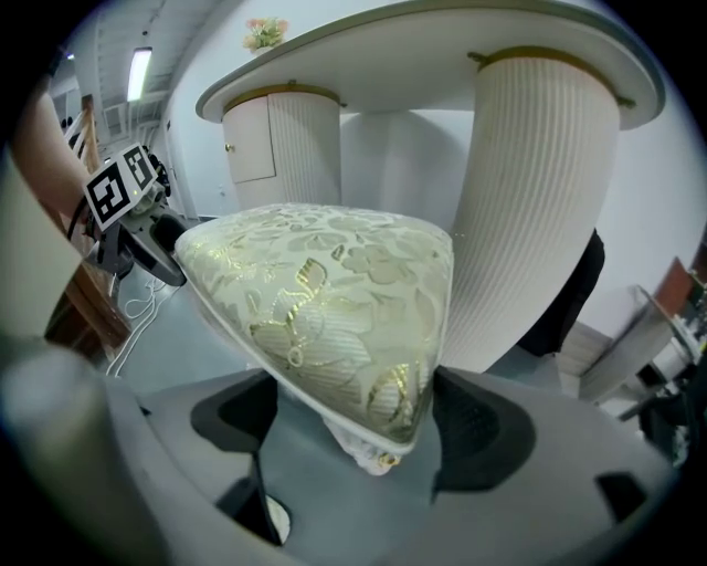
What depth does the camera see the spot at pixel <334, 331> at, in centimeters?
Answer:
The camera is 7.7 cm from the spot at pixel <334, 331>.
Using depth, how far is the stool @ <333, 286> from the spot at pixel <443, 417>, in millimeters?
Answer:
approx 90 mm
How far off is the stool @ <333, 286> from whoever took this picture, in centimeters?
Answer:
Maybe 9.6 cm.
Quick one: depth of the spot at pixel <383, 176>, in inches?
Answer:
Close to 26.9 in.
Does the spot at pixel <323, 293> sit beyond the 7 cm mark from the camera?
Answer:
yes
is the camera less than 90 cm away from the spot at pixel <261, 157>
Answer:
yes
